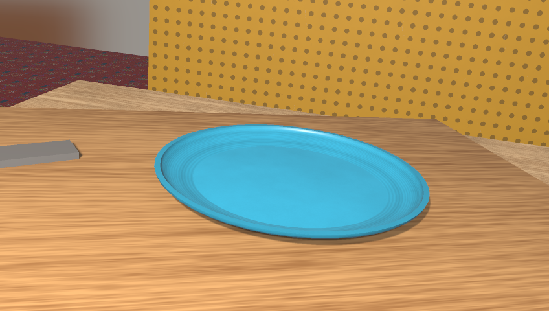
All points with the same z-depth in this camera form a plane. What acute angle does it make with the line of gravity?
21 deg
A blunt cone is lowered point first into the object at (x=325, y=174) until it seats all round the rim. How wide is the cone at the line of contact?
22 centimeters
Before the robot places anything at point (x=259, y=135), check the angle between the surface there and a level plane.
22 deg
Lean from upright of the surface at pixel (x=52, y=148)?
90 deg
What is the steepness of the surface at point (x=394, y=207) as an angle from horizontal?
15 deg
